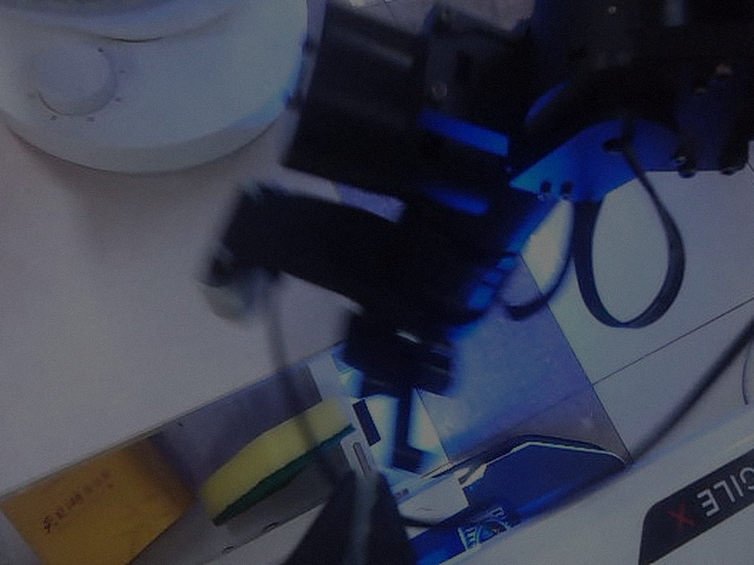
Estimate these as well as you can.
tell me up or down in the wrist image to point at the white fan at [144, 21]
That's a move up.
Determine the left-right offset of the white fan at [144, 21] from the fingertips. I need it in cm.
11.7 cm left, more or less.
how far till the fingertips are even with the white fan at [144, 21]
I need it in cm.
I'd say 22.6 cm.
